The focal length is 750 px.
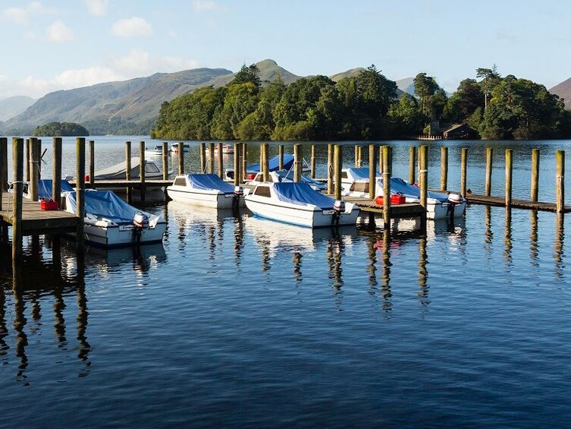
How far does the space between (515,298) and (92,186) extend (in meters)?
34.7

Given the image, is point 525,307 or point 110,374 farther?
point 525,307

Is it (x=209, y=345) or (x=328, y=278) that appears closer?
(x=209, y=345)

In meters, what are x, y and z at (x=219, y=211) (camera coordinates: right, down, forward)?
(-4.23, -0.19, 47.80)

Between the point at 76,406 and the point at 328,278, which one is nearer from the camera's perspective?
the point at 76,406

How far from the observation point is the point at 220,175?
59.0 m

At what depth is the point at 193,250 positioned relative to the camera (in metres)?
33.3

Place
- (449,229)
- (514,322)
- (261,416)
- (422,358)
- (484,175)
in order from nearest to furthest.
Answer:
(261,416), (422,358), (514,322), (449,229), (484,175)

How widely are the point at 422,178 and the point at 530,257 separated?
361 inches

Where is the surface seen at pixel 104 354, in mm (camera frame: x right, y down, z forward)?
(-4472, 3463, 18293)

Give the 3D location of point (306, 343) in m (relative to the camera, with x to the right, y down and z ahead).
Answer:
(0.54, 3.32, 19.29)

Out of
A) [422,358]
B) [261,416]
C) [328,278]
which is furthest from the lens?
[328,278]

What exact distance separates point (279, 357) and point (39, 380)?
5.60m

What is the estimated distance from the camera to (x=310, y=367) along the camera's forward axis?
17463 mm

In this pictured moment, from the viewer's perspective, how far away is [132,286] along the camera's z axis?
84.8 feet

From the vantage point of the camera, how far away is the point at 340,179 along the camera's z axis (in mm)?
42234

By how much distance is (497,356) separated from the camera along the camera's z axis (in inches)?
725

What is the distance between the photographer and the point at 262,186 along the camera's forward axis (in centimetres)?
4370

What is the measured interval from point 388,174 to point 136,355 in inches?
924

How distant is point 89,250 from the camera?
32504 millimetres

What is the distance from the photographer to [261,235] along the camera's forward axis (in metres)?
37.8

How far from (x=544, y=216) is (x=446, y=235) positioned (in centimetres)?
881

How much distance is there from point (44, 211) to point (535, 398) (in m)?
23.1
